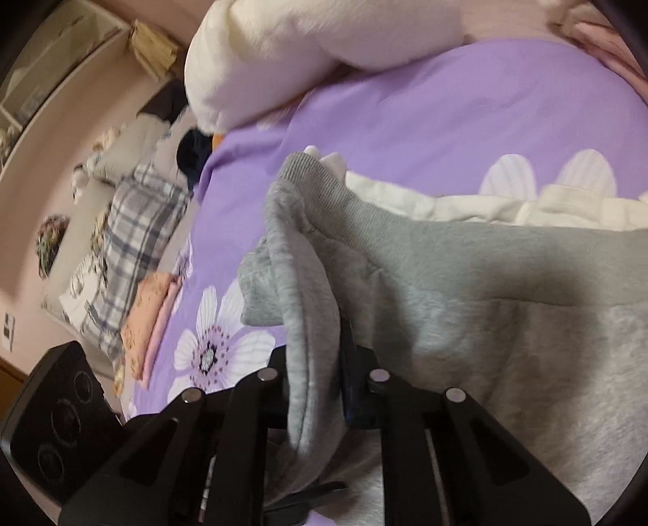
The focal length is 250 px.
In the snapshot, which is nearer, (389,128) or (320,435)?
(320,435)

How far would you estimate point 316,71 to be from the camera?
0.762 feet

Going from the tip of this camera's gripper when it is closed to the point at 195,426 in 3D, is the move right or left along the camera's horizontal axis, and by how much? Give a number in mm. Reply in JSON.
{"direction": "left", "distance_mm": 38}

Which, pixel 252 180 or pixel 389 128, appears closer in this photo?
pixel 389 128

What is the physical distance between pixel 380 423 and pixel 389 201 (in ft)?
0.45

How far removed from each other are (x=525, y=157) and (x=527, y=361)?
14.7cm

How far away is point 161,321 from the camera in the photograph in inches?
16.61

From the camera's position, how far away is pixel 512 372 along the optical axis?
8.8 cm

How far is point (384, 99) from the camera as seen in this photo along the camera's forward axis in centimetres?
20.4

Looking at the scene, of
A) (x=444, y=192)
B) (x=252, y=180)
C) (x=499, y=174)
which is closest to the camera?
(x=499, y=174)

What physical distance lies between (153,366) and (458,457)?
56.0 cm

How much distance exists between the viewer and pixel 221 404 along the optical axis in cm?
6.8

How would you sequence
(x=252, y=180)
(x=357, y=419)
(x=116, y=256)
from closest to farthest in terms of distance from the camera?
(x=357, y=419) → (x=252, y=180) → (x=116, y=256)

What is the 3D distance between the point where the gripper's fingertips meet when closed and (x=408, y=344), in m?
0.05

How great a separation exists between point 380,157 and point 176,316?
0.43 m

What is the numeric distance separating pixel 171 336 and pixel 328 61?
0.51m

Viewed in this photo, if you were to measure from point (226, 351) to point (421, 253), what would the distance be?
245 millimetres

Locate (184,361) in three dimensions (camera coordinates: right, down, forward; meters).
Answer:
(-0.221, 0.153, 0.327)

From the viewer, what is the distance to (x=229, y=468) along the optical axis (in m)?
0.04

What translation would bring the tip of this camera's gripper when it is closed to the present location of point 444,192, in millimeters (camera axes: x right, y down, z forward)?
(94, -95, 48)

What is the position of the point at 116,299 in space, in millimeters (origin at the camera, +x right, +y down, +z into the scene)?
(-696, 115, 612)

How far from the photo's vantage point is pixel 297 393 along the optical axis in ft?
0.24

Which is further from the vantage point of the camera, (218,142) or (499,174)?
(218,142)

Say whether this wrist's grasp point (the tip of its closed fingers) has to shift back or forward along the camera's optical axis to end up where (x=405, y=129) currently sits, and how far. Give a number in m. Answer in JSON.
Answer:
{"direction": "forward", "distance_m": 0.071}

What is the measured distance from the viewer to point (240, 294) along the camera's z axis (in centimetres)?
30.0

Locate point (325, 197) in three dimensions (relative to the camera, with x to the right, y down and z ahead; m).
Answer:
(0.000, -0.044, 0.159)

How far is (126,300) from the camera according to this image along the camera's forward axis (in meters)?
0.62
